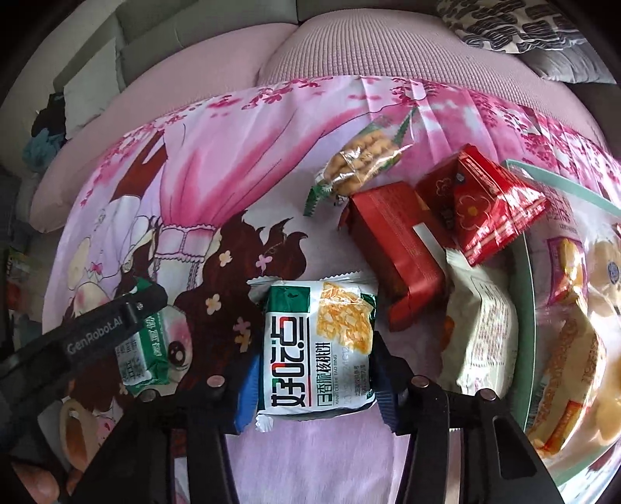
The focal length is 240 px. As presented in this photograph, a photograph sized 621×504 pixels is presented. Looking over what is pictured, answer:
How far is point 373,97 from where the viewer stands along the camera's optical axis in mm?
183

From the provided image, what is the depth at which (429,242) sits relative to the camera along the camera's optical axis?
10.9 centimetres

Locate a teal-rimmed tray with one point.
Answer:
[528,310]

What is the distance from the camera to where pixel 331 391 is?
8.8 centimetres

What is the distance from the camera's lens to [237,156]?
0.18 meters

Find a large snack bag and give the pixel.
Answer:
(575,349)

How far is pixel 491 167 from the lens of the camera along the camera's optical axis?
3.56 inches

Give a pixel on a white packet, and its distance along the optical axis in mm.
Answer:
(481, 330), 85 mm

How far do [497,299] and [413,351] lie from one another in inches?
2.09

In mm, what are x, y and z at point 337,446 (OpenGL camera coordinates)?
(13, -98, -108)

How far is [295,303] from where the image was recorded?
0.334 feet

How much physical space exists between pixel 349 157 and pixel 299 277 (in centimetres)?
7.3

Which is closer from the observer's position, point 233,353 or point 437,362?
point 437,362

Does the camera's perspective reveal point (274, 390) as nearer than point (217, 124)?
Yes

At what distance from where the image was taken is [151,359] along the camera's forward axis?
12.1cm

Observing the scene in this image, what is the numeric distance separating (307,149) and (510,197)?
0.15m

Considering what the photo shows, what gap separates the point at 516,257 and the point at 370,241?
0.09m

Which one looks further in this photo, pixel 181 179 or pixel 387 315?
pixel 181 179

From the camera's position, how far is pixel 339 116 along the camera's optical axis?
177 millimetres

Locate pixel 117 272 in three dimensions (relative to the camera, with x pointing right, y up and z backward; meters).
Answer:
(-0.183, 0.001, -0.165)
